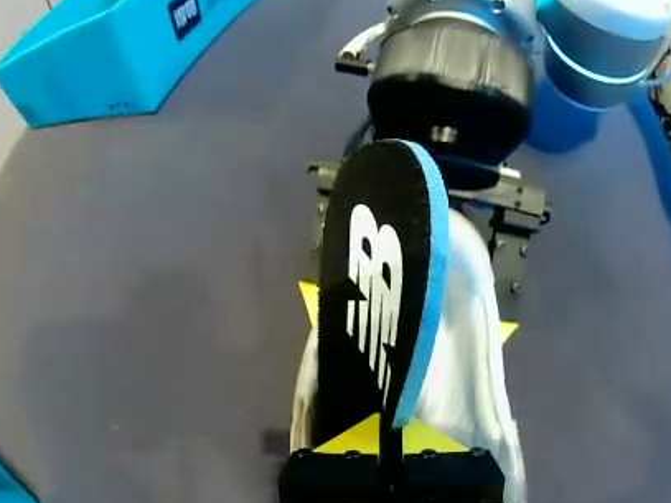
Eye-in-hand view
Query: At what distance from the camera does point (650, 150) appear, in centimeters?
Result: About 29.6 centimetres from the camera.
Query: Find the distance between point (462, 416) and the camera. Report lengths in centimeters.
Result: Roughly 11.5 centimetres.
Query: How much distance separates the camera from point (253, 198), in centimeters?
Result: Maybe 27.2 centimetres.
Query: Checking: how far is point (320, 477) from my camera right now, in centimeters?
Result: Looks like 7.3 centimetres.
Query: How far back from the lens is point (366, 340), in centimeters?
Result: 10.4 centimetres, roughly.
